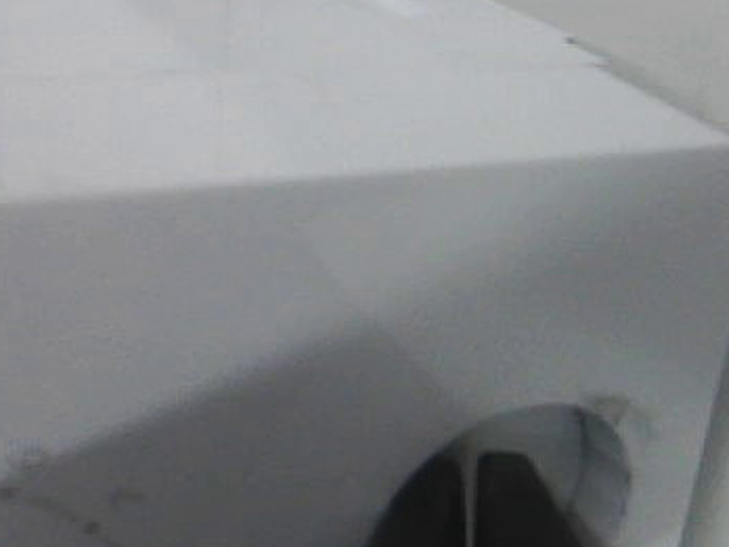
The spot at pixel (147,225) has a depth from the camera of 0.088 metres.
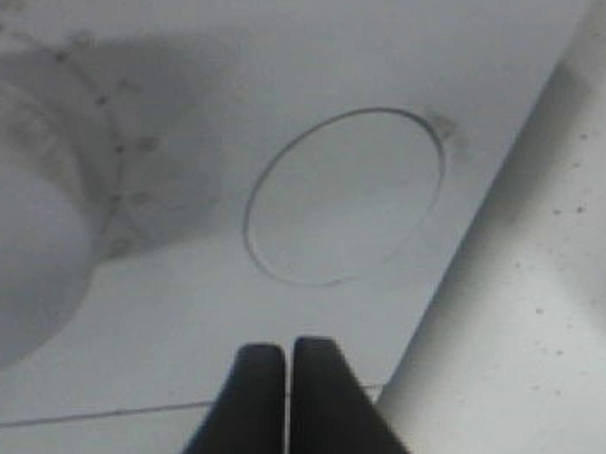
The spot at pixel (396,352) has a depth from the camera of 0.159 metres.
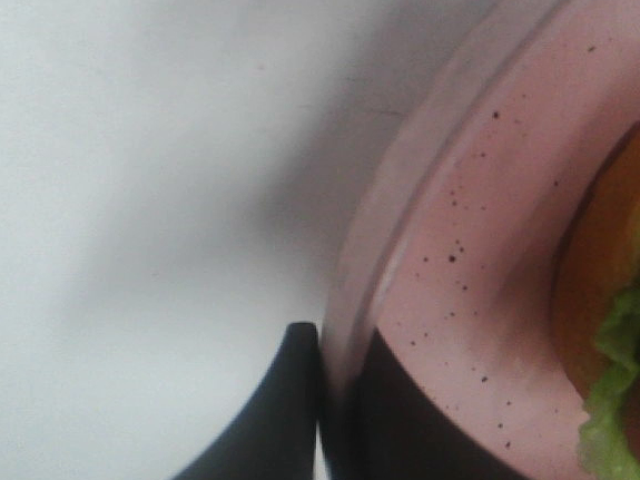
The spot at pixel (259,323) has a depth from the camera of 0.186 metres.
